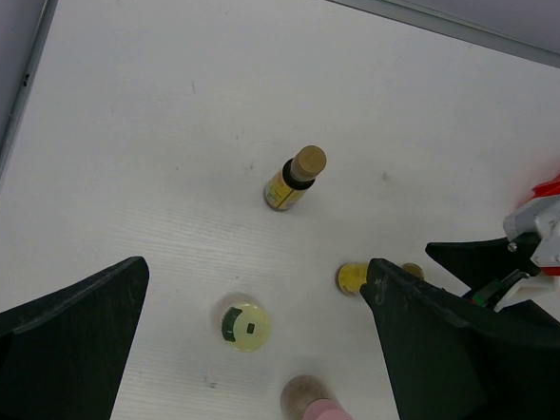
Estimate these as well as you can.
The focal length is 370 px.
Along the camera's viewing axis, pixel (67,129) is 0.455 m out.
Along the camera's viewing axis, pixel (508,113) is 0.594 m out.
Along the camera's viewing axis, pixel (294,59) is 0.536 m out.
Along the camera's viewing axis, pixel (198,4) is 0.522 m out.
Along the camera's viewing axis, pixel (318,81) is 0.537 m out.
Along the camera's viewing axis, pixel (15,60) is 0.469 m out.
